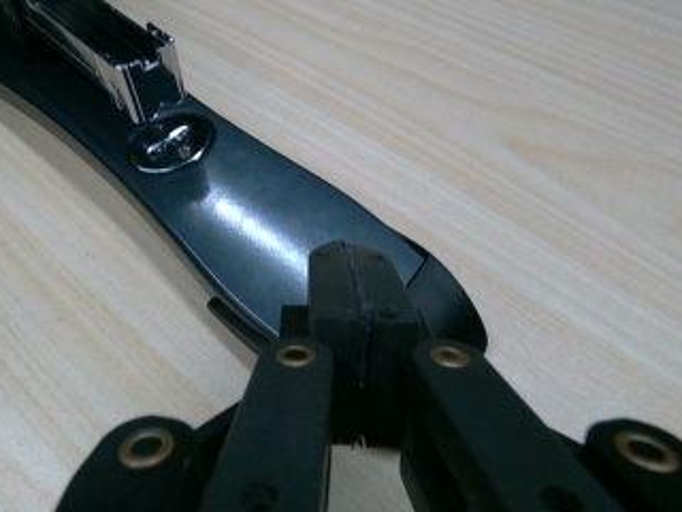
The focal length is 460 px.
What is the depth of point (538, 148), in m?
0.166
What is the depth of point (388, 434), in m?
0.079
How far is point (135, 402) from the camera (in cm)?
11.6
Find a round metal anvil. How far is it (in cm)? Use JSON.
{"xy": [169, 141], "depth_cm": 14.3}
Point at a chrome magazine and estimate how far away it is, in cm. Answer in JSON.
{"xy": [109, 50], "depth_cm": 12.2}
